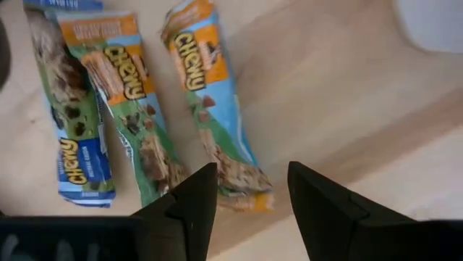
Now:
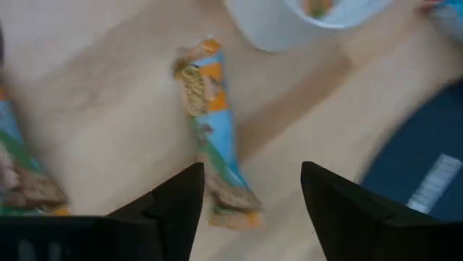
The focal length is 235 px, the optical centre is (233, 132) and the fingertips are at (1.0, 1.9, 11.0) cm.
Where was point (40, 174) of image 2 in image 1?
[180, 165]
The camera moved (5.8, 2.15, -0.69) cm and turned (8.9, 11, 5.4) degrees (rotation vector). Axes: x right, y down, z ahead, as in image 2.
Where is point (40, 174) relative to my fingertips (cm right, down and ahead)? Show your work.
Same point in image 1: (180, 165)
Lens distortion: small
Without the rotation = (180, 165) rotated by (-8.9, -11, -5.4) degrees = (132, 215)
Disparity in x = 132 - 40 = 92 px
Pixels from centre = 132 - 233 = -101 px
Depth = (focal length * move right - pixels from centre * move ahead) / disparity = (235 * 5.8 - (-101) * (-0.69)) / 92 = (1363 - 69.69) / 92 = 1293.31 / 92 = 14.1 cm
Right of the camera ≈ -11.8 cm
Down from the camera ≈ 2.5 cm
From the fingertips = (right, down, depth) - fingertips = (-11.8, 2.5, 14.1) - (1.0, 1.9, 11.0) = (-12.8, 0.6, 3.1) cm
Is that point where the fingertips would close? no
